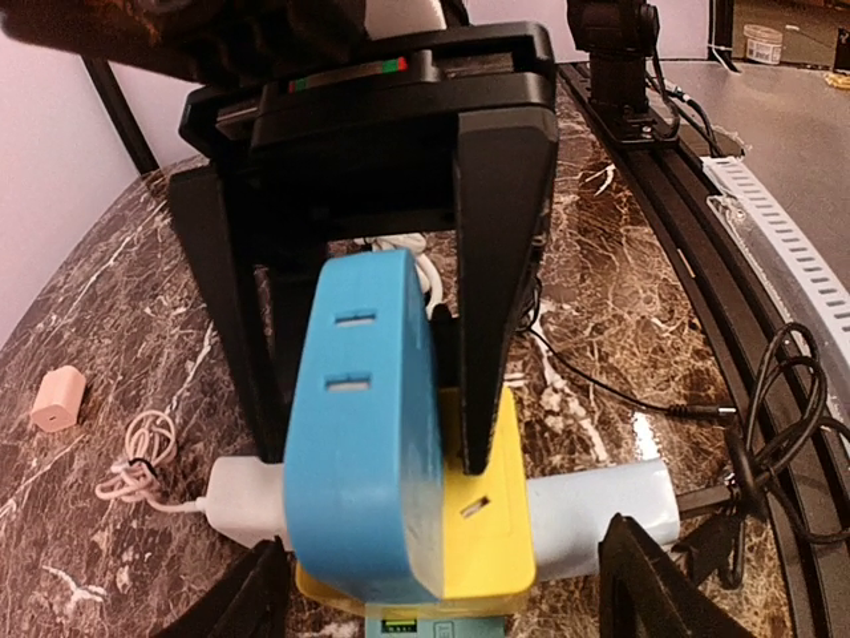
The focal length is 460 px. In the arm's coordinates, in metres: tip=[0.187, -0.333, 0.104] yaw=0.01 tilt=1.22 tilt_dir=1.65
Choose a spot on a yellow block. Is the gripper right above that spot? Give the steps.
Yellow block: pixel (489, 525)
Where the gripper would land: (425, 562)
Offset right in the picture ≈ 0.015 m
Offset up in the picture ≈ 0.009 m
Picture right, in the arm's axes = (cos(yaw), sin(yaw)) = (cos(0.01), sin(0.01)) = (1.000, 0.010)
Picture up, in the arm's axes = (-sin(yaw), cos(yaw)) = (-0.010, 1.000)
Move = offset right * picture right + offset up * picture up = 0.015 * (1.000, 0.010) + 0.009 * (-0.010, 1.000) = (0.015, 0.009) m
Target = tip + move = (0.187, -0.333) + (0.015, 0.009) = (0.202, -0.324) m
Distance to move = sqrt(0.015^2 + 0.009^2) = 0.017 m
Lined up (within 0.02 m)? 0.017 < 0.02, so yes
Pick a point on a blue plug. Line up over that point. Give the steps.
Blue plug: pixel (365, 425)
Where the gripper would land: (425, 562)
Offset right in the picture ≈ 0.002 m
Offset up in the picture ≈ 0.006 m
Picture right, in the arm's axes = (cos(yaw), sin(yaw)) = (cos(0.01), sin(0.01)) = (1.000, 0.010)
Picture up, in the arm's axes = (-sin(yaw), cos(yaw)) = (-0.010, 1.000)
Move = offset right * picture right + offset up * picture up = 0.002 * (1.000, 0.010) + 0.006 * (-0.010, 1.000) = (0.002, 0.006) m
Target = tip + move = (0.187, -0.333) + (0.002, 0.006) = (0.189, -0.327) m
Distance to move = sqrt(0.002^2 + 0.006^2) = 0.006 m
Lined up before moving (within 0.02 m)? 0.006 < 0.02, so yes
